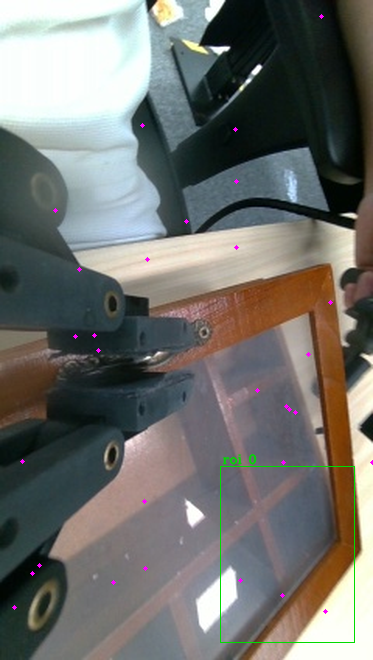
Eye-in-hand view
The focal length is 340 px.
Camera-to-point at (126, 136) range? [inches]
12.4 in

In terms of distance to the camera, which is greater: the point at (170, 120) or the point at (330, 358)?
The point at (170, 120)

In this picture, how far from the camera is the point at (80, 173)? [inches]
11.6 in

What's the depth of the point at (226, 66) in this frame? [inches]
46.8 in

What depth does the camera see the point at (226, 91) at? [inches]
49.6 in

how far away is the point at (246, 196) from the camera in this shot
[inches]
53.5 in

